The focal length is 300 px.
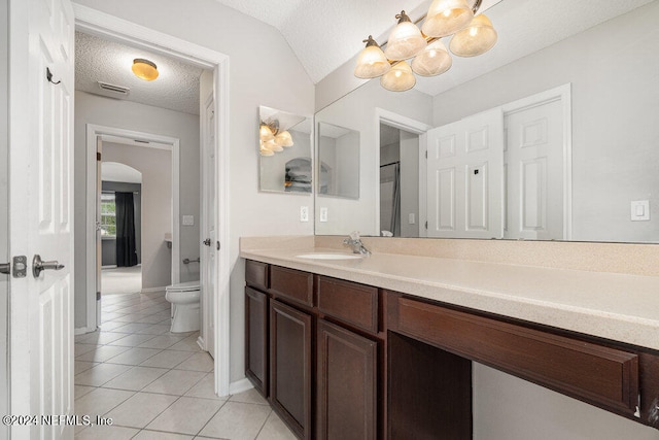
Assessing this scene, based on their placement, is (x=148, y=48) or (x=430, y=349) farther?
(x=148, y=48)

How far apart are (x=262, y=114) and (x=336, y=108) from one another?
0.53 m

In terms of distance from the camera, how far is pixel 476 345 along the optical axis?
0.69 meters

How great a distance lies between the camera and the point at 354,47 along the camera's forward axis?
1.95 m

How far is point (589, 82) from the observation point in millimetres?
1017

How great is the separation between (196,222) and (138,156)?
2082mm

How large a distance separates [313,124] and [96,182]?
2431 mm

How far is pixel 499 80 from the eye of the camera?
127 centimetres

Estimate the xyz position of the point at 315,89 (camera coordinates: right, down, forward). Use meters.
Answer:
(-0.11, -1.00, 2.28)

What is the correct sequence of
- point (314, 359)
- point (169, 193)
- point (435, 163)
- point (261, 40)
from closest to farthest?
point (314, 359)
point (435, 163)
point (261, 40)
point (169, 193)

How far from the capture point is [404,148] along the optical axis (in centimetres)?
168

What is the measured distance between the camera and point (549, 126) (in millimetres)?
1110

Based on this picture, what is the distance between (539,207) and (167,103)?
12.1ft

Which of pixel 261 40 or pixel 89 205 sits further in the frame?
pixel 89 205

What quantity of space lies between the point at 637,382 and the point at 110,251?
9.58 metres

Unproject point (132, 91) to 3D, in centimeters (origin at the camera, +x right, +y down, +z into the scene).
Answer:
(-202, -132, 304)

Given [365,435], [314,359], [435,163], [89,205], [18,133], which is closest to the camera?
[18,133]

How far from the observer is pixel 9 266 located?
798 mm

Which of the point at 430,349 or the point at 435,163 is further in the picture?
the point at 435,163

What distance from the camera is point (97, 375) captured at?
6.73ft

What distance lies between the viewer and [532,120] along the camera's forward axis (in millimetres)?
1157

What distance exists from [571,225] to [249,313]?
166 centimetres

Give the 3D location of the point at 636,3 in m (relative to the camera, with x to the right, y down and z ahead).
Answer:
(0.97, -0.68, 0.93)
